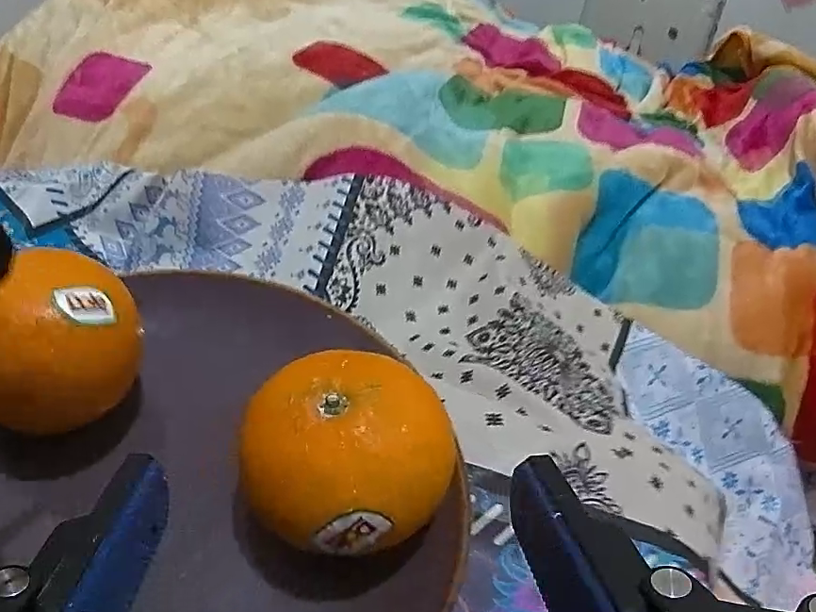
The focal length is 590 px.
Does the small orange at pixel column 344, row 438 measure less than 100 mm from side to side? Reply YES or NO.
YES

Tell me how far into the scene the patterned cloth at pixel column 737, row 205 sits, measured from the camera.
439 mm

